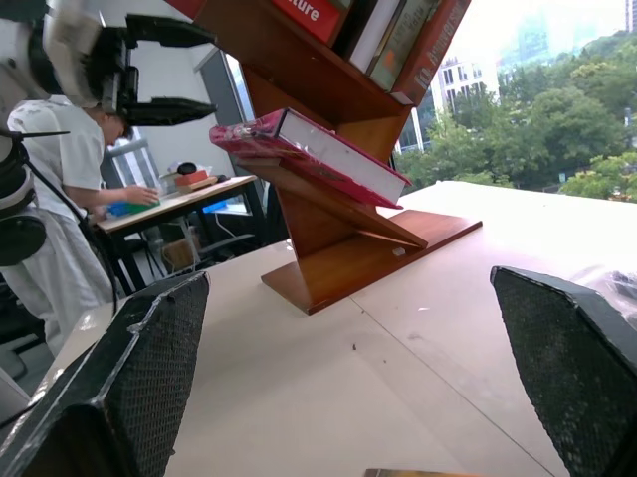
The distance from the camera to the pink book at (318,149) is 14.0 inches.
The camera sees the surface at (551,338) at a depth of 3.0 inches.
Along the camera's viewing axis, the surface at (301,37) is 15.3 inches out.
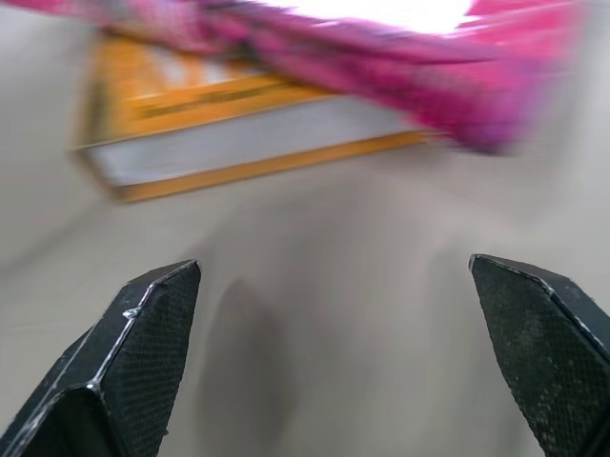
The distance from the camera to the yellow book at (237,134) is 4.8 inches.
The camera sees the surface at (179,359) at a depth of 3.5 inches.
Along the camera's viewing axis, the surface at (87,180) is 5.5 inches out.
